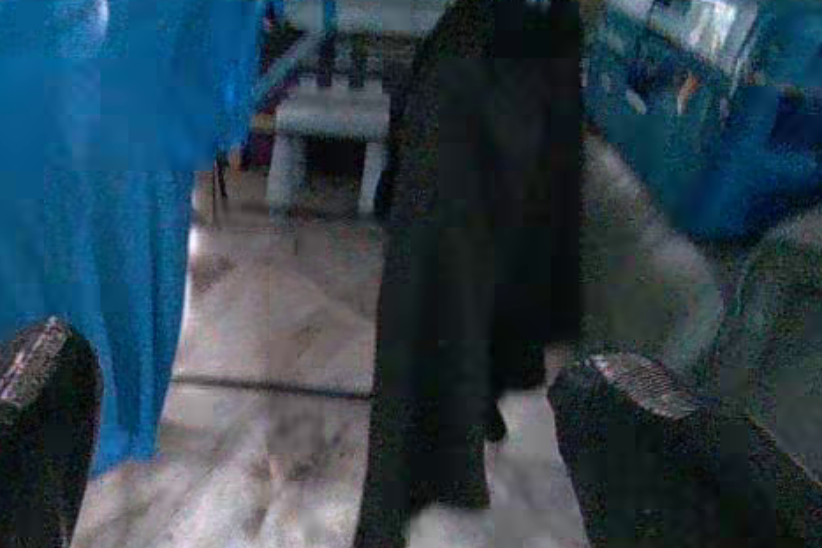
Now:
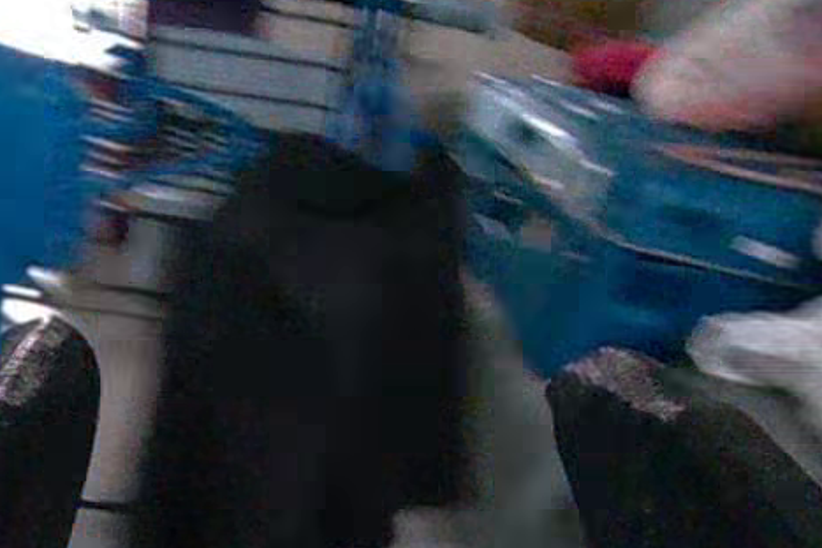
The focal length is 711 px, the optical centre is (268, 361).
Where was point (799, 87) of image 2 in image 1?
out of view
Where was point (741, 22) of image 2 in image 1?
out of view
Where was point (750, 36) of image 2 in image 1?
out of view
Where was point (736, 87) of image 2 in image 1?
out of view
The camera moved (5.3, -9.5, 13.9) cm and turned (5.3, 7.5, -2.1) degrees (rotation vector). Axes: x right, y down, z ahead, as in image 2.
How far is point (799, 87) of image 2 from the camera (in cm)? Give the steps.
Match in image 1: out of view, so can't triangulate
Depth by eye ≈ 83.5 cm
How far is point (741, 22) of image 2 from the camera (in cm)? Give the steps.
Match in image 1: out of view, so can't triangulate
Depth by eye ≈ 89.2 cm
